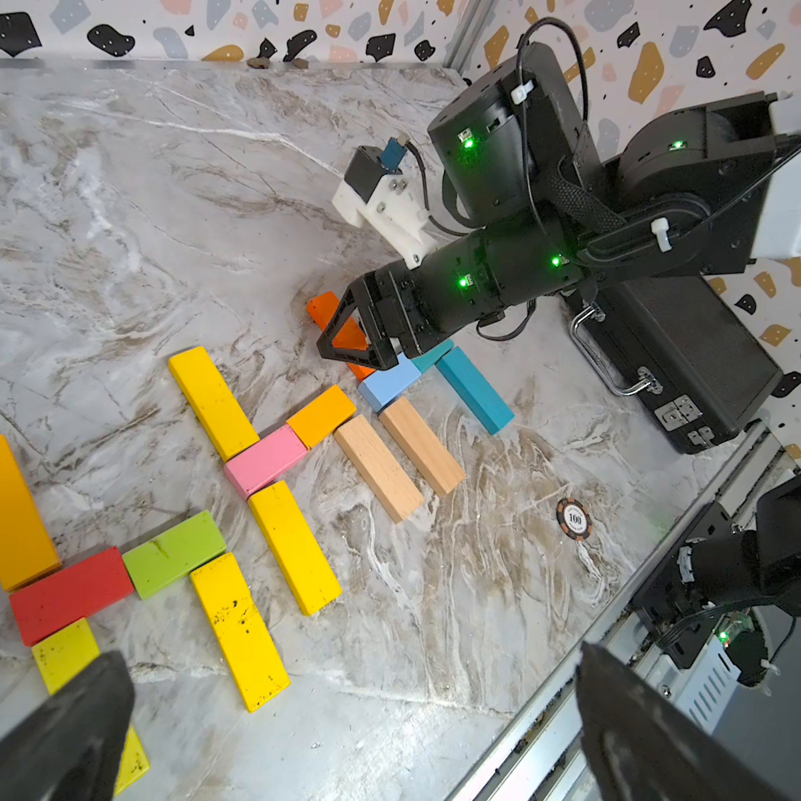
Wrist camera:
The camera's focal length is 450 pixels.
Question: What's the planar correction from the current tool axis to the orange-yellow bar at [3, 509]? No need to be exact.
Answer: It's 8 inches left and 3 inches down in the gripper's frame.

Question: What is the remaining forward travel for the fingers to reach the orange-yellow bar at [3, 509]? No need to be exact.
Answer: 6 inches from the fingertips.

